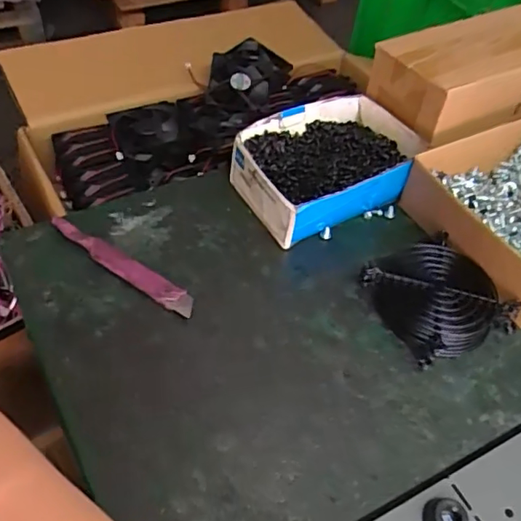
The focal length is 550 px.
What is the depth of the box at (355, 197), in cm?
51.2
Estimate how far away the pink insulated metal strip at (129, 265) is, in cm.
43.0
